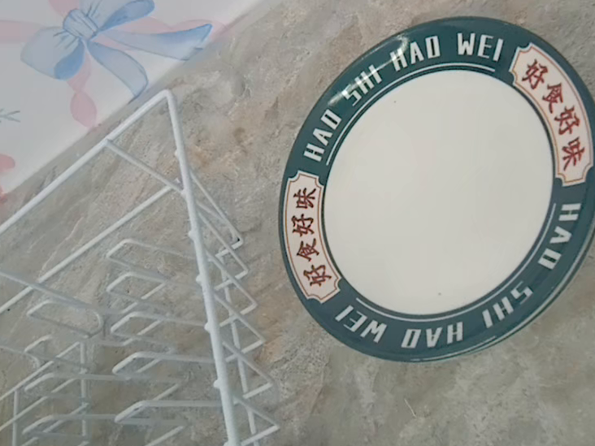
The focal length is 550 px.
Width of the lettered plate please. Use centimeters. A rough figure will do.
Looks like 19 cm.

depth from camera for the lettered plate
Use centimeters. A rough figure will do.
I'd estimate 34 cm.

